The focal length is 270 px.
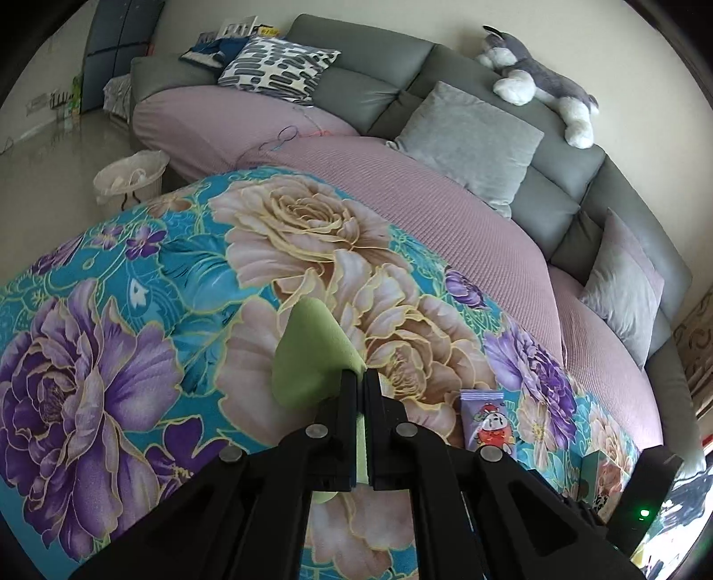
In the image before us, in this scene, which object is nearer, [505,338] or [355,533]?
[355,533]

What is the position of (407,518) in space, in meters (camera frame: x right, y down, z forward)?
(0.037, 0.150, 0.149)

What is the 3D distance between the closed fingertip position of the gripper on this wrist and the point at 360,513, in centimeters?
10.4

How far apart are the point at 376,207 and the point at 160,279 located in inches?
12.56

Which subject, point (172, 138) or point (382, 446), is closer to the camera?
point (382, 446)

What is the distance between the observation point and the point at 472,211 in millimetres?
535

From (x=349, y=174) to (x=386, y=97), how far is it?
647 mm

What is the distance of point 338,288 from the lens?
0.252 m

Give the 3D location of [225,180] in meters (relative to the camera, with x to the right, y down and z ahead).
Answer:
(-0.168, -0.163, 0.300)

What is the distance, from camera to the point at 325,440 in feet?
0.247

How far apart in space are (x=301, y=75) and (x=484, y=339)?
102.5 centimetres

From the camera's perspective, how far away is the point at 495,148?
0.613 metres

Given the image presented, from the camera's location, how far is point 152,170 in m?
0.553

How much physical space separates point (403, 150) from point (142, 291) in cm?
70.8

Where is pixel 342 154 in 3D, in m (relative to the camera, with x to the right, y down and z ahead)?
(-0.027, -0.315, 0.505)

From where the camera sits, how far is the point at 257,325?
198 millimetres

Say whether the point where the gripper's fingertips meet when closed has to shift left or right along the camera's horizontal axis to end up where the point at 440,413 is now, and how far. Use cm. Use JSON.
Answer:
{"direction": "right", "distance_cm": 7.2}

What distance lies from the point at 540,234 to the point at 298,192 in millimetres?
795

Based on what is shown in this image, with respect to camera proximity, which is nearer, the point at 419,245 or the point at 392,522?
the point at 392,522

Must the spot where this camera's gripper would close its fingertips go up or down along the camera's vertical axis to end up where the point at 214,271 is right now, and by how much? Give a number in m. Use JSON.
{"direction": "up", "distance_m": 0.065}

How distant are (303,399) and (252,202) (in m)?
0.243

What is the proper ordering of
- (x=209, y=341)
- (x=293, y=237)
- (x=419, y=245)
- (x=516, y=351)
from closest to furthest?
(x=209, y=341), (x=293, y=237), (x=516, y=351), (x=419, y=245)

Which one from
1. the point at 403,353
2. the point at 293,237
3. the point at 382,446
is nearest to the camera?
the point at 382,446

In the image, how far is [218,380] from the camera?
6.50 inches

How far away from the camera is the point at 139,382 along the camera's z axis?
0.138 m

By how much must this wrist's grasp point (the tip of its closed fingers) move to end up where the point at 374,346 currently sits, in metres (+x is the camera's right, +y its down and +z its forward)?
(0.016, -0.002, 0.098)

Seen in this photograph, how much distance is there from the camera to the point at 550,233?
719mm
